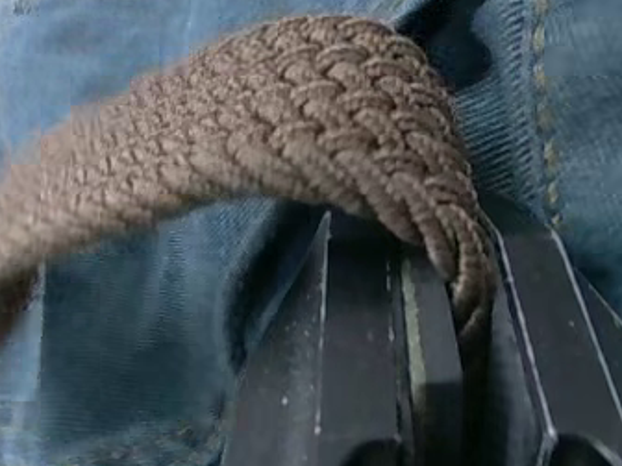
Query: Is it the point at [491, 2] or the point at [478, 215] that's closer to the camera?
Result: the point at [478, 215]
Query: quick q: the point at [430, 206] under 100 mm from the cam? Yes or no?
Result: yes
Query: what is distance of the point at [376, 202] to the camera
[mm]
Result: 68 mm
